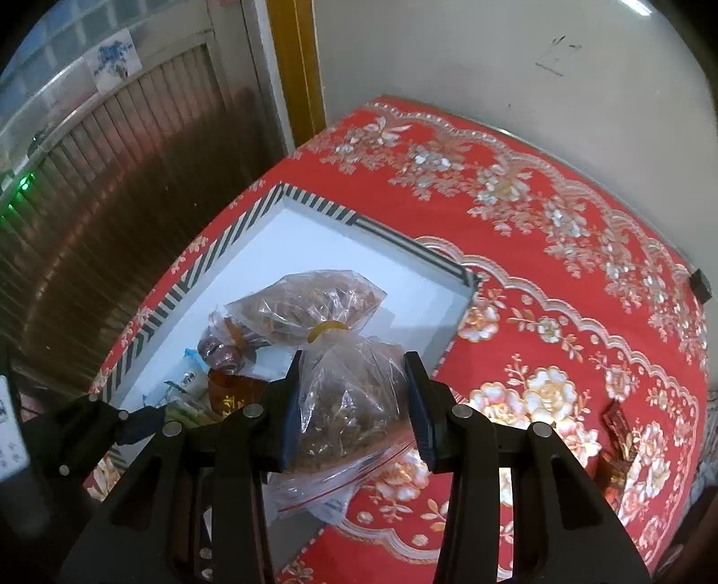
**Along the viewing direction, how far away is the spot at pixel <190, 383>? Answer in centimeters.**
Depth: 18.6 centimeters.

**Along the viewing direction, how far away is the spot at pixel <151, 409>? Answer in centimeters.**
Depth: 13.4 centimeters.

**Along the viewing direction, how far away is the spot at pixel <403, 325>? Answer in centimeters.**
Depth: 22.9 centimeters.

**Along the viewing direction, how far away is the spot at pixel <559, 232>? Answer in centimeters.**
Depth: 27.6 centimeters.

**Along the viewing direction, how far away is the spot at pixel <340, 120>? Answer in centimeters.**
Depth: 40.1 centimeters.

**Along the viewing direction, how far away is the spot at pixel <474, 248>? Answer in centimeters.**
Depth: 26.6 centimeters.

